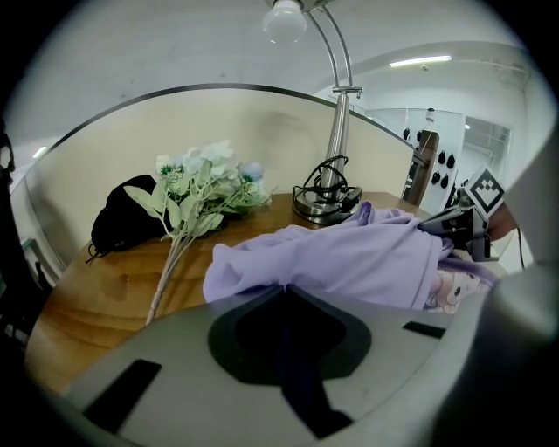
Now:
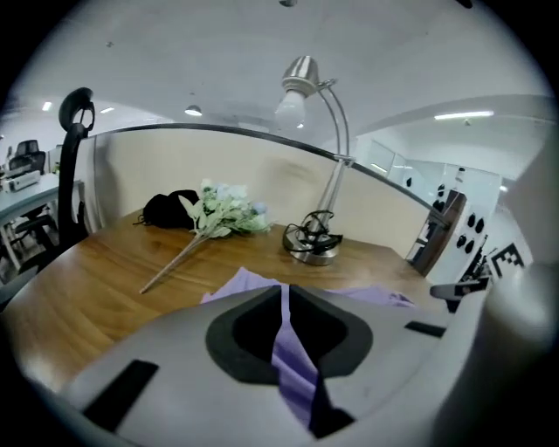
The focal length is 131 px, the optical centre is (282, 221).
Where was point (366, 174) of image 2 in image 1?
[356, 117]
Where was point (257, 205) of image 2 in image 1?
[249, 168]
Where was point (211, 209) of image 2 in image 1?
[182, 192]
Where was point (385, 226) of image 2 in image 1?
[380, 171]
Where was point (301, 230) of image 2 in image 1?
[311, 191]
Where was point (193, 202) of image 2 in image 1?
[150, 190]
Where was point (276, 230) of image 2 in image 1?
[279, 200]
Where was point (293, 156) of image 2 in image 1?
[274, 103]
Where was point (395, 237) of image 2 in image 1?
[389, 182]
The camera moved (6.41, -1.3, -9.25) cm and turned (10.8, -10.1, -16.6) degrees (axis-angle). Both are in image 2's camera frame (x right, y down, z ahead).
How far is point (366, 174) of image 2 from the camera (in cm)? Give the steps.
Same point in image 1: (356, 117)
Lens distortion: too large to triangulate
Depth ≈ 40.0 cm
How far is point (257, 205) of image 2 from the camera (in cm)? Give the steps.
Same point in image 1: (249, 168)
Lens distortion: small
Without the rotation = (249, 168) rotated by (-10.8, 10.1, 16.6) degrees = (285, 192)
Disparity in x = 285 − 257 = 28 px
Pixels from centre = 285 − 282 = 3 px
Depth = (focal length × move right − pixels from centre × move ahead) / disparity = (131 × 6.41 − 3 × (-9.25)) / 28 = (839.71 − (-27.75)) / 28 = 867.46 / 28 = 31.0 cm
